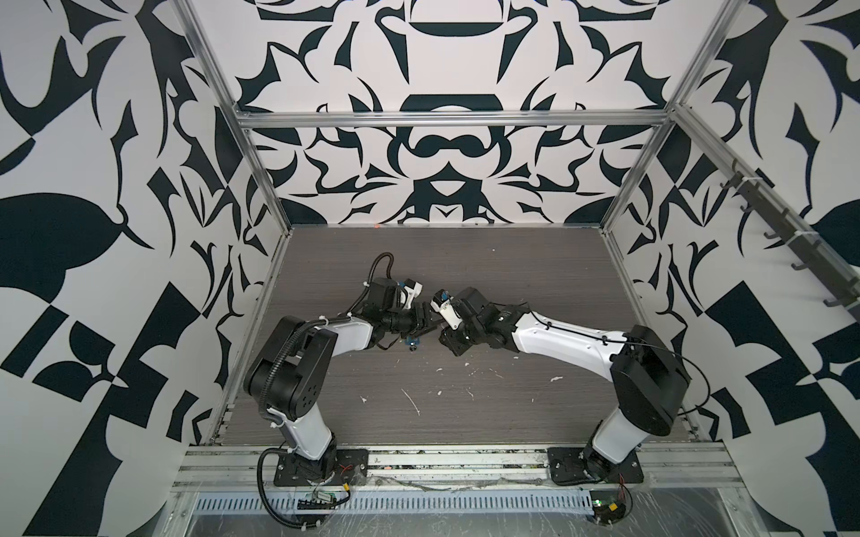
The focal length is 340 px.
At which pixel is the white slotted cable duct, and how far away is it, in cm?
(228, 504), 71.4 cm
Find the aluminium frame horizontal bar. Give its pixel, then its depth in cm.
(649, 117), 96.5 cm
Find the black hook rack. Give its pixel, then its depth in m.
(815, 257), 0.564 m
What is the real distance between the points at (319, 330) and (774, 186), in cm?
90.5
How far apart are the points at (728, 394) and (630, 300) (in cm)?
36.5
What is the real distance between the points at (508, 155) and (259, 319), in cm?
93.2
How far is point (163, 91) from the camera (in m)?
0.714
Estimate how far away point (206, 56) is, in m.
0.815
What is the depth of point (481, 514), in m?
0.706
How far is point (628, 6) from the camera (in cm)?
76.5
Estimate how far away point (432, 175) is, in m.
1.129
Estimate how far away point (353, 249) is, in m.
1.227
